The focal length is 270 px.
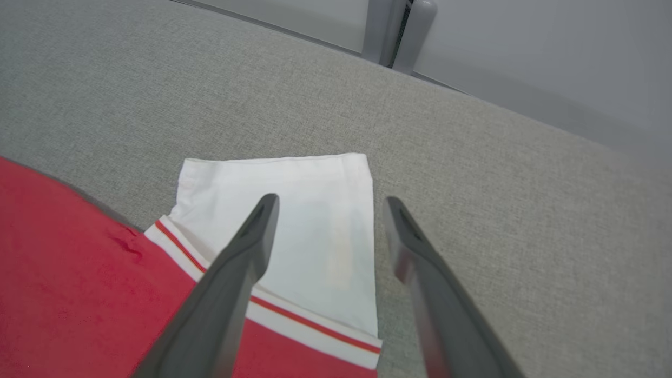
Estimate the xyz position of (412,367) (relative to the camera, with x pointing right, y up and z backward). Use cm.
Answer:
(4.5, -10.6, -15.5)

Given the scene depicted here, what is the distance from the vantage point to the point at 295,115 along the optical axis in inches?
8.02

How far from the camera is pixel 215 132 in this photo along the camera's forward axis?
0.197 metres

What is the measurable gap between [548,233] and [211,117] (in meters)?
0.259

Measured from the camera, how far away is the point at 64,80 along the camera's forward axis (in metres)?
0.213

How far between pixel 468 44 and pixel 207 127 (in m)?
0.436

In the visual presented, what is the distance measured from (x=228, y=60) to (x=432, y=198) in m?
0.202

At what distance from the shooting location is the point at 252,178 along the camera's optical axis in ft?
0.608

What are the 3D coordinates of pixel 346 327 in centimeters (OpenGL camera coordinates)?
(0.6, -8.4, -16.0)

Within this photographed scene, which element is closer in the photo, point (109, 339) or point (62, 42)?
point (109, 339)

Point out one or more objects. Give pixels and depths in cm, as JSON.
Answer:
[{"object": "pale wall", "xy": [557, 50], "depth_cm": 37.5}]

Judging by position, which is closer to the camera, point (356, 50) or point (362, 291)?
point (362, 291)

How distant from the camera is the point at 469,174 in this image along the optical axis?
19.3 centimetres

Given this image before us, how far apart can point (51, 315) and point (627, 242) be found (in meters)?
0.398

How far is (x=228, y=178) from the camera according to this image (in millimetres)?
184

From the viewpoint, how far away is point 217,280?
0.220 feet

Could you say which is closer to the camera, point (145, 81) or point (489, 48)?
point (145, 81)

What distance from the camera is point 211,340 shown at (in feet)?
0.183
